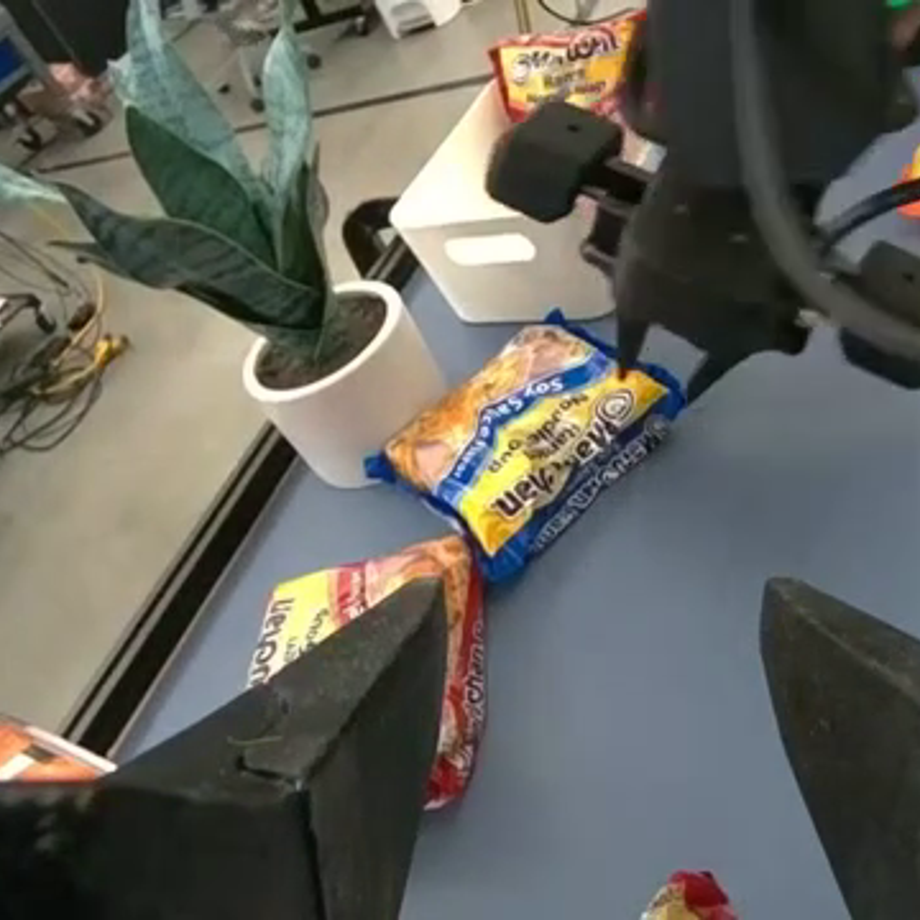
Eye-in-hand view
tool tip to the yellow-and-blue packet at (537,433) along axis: 29 cm
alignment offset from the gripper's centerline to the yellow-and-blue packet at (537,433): left by 1 cm, down by 7 cm
